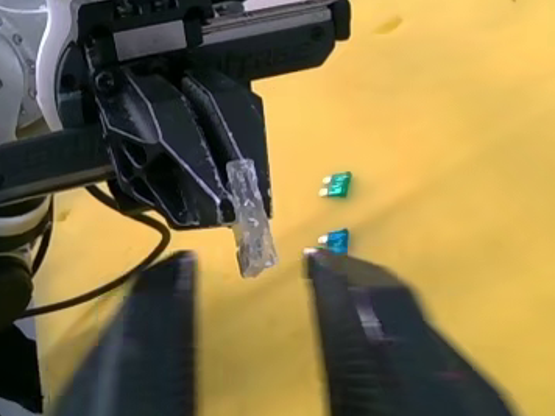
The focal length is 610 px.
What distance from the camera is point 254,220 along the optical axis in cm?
10.5

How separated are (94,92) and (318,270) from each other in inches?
3.80

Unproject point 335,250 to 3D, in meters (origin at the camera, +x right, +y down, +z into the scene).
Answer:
(0.033, 0.025, 0.364)

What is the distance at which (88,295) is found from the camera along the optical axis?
0.428 m

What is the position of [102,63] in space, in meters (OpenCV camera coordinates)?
(-0.046, -0.038, 0.157)

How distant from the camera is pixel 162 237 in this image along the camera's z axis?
1.397ft

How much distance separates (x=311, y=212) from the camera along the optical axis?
1.307 ft

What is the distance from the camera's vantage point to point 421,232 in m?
0.356

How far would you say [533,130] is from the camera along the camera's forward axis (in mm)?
374

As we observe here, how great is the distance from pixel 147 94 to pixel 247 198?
5.2cm

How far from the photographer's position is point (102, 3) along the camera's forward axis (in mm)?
157

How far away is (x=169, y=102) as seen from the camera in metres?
0.138

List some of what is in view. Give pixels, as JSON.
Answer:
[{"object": "small clear fuse", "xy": [248, 217]}]

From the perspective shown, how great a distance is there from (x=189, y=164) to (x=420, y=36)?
1.290ft

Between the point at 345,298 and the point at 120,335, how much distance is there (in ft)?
0.096
